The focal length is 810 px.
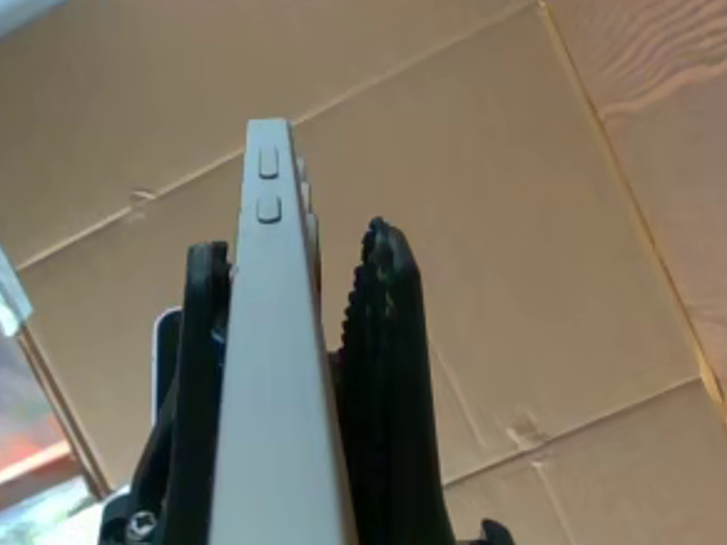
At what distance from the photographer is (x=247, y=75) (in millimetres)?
781

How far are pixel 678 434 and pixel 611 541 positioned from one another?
12.3cm

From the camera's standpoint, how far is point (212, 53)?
780 millimetres

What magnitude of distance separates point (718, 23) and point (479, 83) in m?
0.309

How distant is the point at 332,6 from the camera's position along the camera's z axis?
0.774m

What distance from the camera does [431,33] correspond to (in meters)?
0.774

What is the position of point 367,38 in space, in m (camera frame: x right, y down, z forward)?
(0.000, -0.217, 0.776)

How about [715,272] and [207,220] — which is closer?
[715,272]

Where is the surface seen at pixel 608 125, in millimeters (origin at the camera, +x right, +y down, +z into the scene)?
(211, -127, 753)

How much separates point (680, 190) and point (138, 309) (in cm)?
49.8

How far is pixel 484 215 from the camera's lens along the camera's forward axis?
787 millimetres

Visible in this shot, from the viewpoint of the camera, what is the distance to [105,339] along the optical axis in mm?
801

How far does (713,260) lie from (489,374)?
0.230m

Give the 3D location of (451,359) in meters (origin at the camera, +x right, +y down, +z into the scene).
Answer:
(0.083, 0.086, 0.799)

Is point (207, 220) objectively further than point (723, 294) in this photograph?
Yes

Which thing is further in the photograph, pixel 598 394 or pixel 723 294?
pixel 598 394

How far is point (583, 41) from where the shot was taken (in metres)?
0.714

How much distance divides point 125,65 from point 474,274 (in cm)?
39.4

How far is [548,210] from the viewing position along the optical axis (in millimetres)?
784

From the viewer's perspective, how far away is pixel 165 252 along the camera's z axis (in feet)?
2.600

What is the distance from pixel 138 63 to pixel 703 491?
682 millimetres
